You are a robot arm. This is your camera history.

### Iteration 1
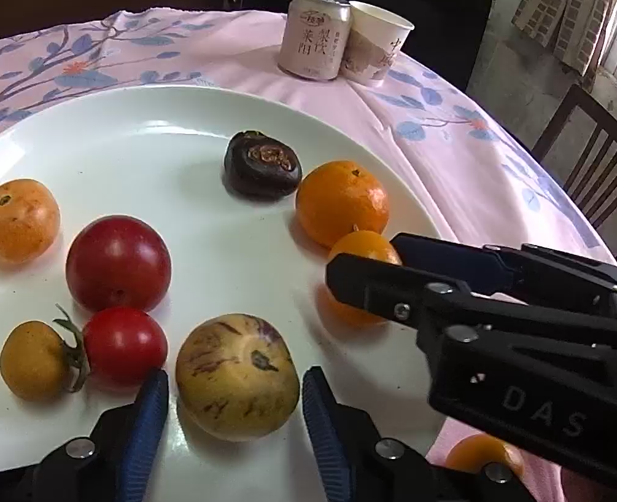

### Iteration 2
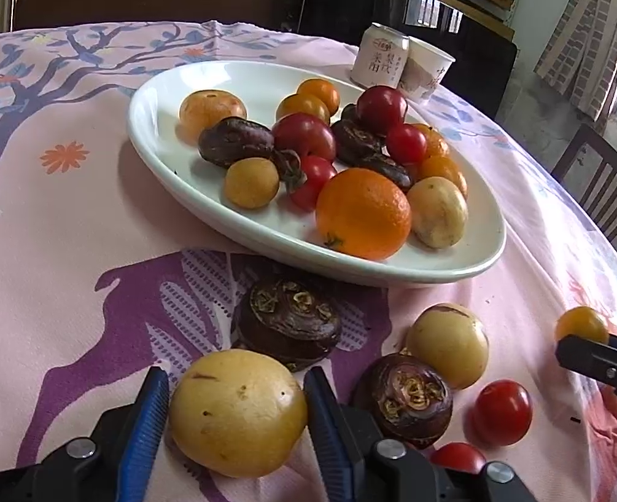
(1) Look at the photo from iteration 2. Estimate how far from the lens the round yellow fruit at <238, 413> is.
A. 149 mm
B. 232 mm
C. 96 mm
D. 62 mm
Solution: C
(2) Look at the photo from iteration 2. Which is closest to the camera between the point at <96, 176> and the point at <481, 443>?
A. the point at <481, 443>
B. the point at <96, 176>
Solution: A
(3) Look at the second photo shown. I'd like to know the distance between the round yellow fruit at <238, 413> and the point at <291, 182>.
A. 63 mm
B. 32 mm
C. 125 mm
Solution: C
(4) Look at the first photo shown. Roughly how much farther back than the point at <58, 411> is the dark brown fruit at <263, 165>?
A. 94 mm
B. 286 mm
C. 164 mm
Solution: A
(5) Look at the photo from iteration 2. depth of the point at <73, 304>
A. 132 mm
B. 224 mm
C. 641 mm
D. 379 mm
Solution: A
